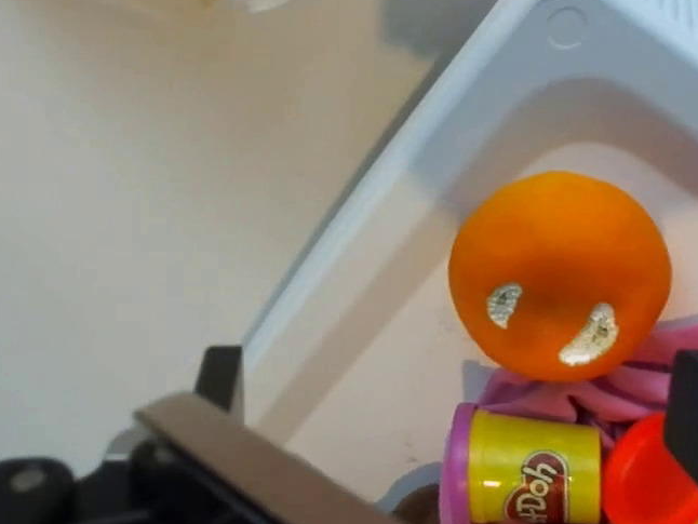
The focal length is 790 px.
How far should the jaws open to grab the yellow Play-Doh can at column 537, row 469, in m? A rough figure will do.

0.05 m, roughly.

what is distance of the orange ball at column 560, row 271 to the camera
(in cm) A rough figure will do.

Roughly 26 cm.

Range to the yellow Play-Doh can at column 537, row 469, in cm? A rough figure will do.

Roughly 30 cm from the viewpoint.

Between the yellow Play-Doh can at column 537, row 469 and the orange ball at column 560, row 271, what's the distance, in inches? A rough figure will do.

Estimated: 3 in.

